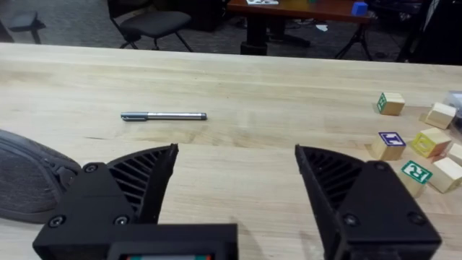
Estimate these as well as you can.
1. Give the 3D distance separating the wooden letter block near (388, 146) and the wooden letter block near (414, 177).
2.1 inches
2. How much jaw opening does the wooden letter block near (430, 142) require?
1.7 inches
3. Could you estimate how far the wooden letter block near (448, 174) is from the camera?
13.0 inches
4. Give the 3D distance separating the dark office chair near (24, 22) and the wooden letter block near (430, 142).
59.8 inches
